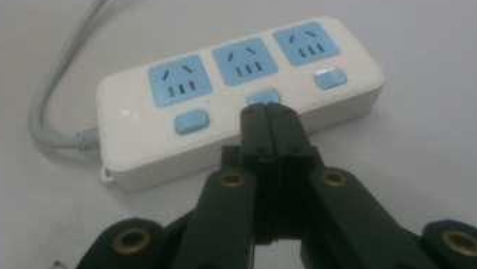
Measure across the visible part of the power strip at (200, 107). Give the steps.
Physical size ~ 16.4 cm
Edges: (102, 141), (366, 52)
Size in the image = sqrt((366 - 102)**2 + (141 - 52)**2) = 279 px
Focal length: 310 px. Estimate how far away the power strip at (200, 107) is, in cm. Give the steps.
Depth = focal length * physical size / size in the image = 310 * 16.4 / 279 = 18.2 cm
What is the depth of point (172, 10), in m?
0.276
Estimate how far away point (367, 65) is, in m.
0.188
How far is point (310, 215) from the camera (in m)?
0.072
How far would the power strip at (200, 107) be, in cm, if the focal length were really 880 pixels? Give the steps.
Depth = focal length * physical size / size in the image = 880 * 16.4 / 279 = 51.7 cm
